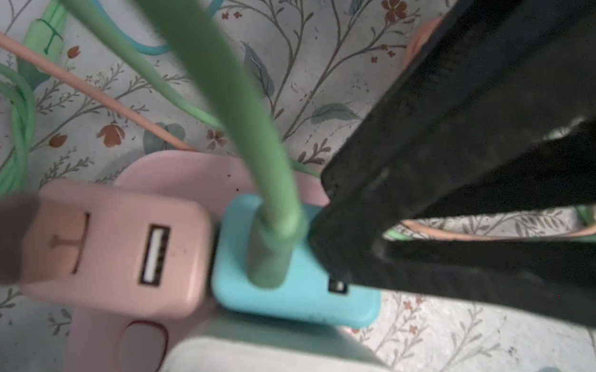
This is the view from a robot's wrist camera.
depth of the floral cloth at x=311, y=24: 17.8 centimetres.
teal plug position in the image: x=311, y=310
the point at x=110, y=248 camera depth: 6.7 centimetres.
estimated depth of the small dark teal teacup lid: No small dark teal teacup lid in this image.
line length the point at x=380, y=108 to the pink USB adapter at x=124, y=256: 6.6 centimetres.
